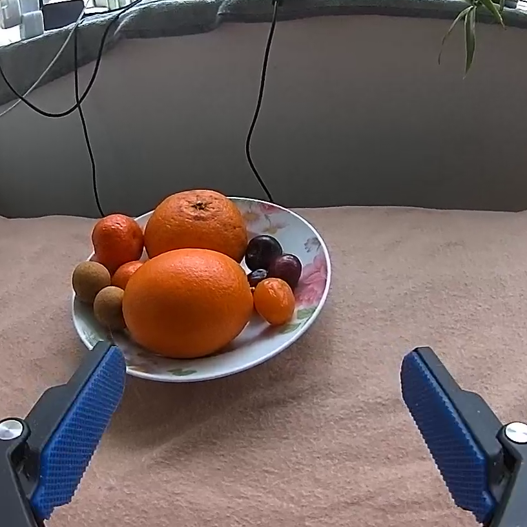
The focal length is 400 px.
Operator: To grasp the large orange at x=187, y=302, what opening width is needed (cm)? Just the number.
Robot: 7.2
